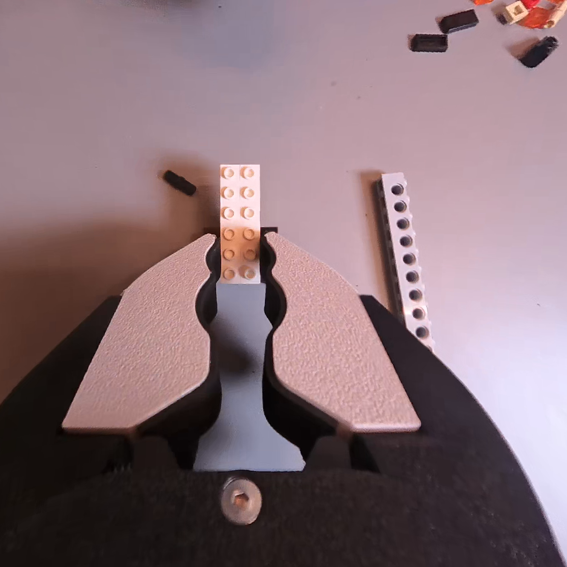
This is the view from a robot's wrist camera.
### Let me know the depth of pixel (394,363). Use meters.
0.081 meters from the camera.

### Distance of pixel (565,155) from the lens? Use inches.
The depth is 7.0 inches.

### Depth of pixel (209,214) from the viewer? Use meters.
I'd say 0.160 meters.

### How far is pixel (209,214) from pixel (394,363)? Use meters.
Roughly 0.112 meters.

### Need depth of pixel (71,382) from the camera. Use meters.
Approximately 0.067 meters.

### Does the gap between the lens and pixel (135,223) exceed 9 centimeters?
Yes

